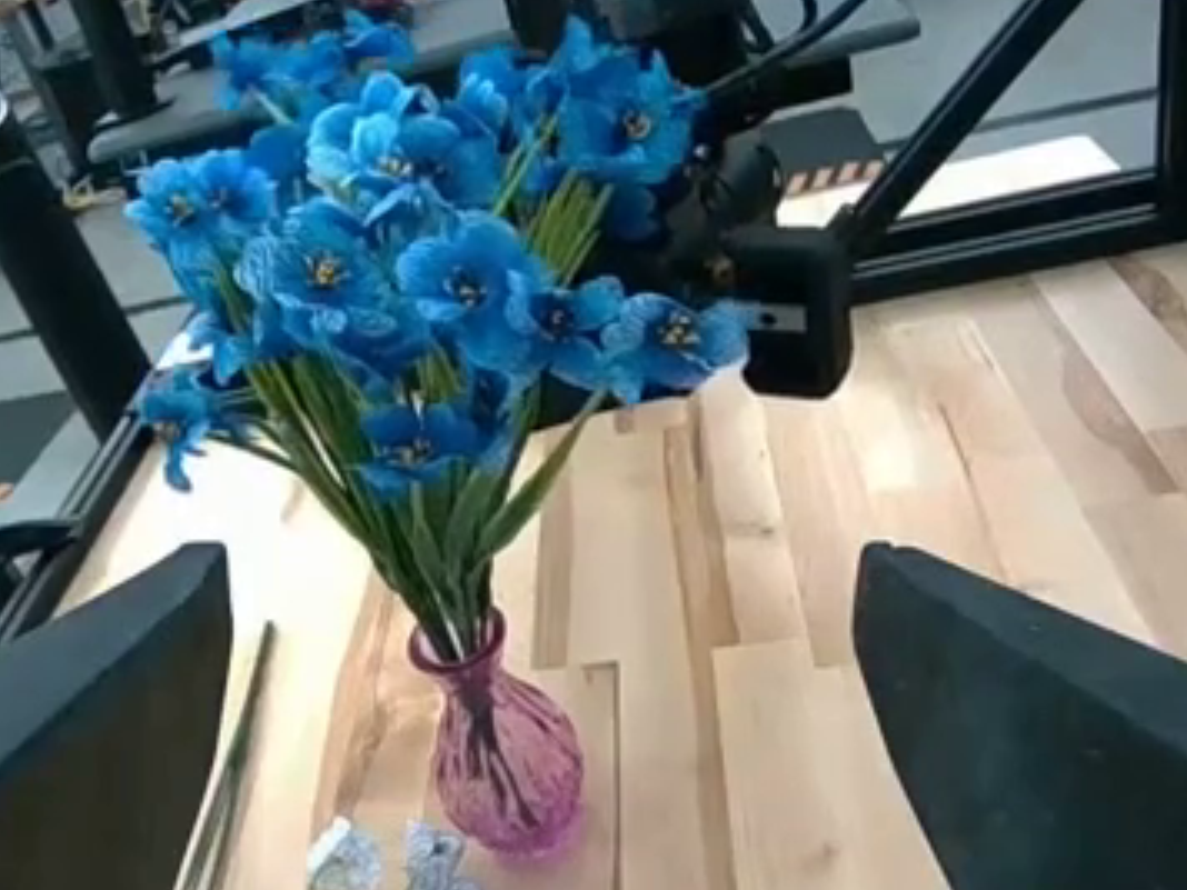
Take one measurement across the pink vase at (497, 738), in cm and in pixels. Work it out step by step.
True span ≈ 5.6 cm
Opposite edges: (436, 755), (571, 720)
Apparent span = √((571 - 436)² + (755 - 720)²) = 139 px
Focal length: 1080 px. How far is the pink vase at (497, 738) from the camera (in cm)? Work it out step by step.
Distance = focal length · true span / apparent span = 1080 · 5.6 / 139 = 43.5 cm
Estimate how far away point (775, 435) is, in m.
0.621
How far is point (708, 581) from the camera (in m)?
0.542
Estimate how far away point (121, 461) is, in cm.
79.8
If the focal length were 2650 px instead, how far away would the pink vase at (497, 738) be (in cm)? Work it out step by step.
Distance = focal length · true span / apparent span = 2650 · 5.6 / 139 = 106.8 cm
